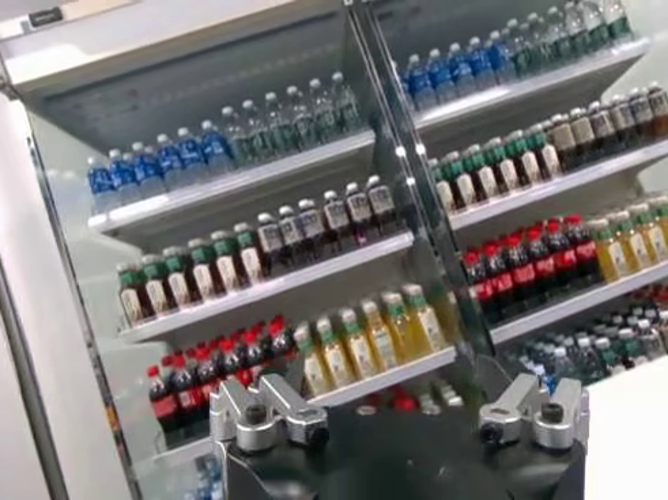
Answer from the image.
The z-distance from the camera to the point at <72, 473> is 188 centimeters.
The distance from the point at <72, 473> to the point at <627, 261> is 223 centimeters.
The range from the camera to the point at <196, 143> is 142 centimeters.
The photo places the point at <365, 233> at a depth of 136 centimeters.
